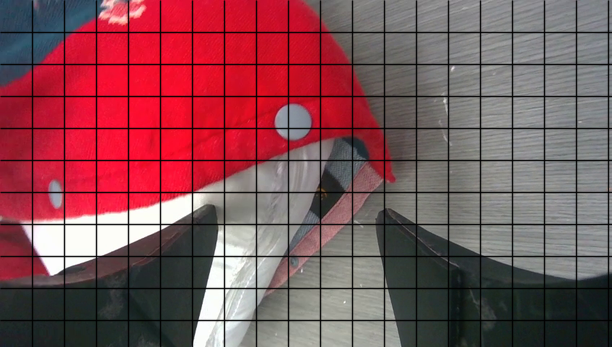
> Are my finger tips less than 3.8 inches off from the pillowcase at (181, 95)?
Yes
